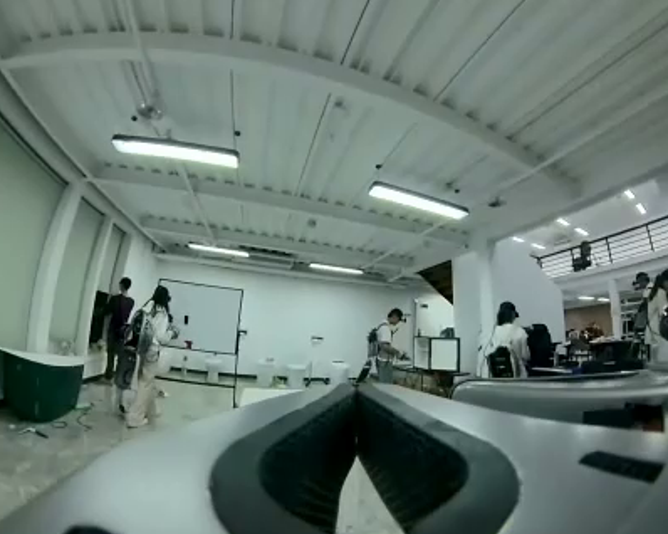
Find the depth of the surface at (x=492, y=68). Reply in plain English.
1.38 meters from the camera.
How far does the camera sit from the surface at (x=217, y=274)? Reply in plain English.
5.47 meters.
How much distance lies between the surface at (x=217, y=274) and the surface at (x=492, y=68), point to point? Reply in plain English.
I get 5.81 meters.
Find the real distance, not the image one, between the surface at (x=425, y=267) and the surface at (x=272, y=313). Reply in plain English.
3.47 meters
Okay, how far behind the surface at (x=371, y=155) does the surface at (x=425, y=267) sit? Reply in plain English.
By about 2.61 meters.
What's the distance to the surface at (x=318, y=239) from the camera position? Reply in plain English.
About 5.25 meters from the camera.
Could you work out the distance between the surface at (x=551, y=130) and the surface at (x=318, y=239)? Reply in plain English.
About 4.30 meters, straight-line.
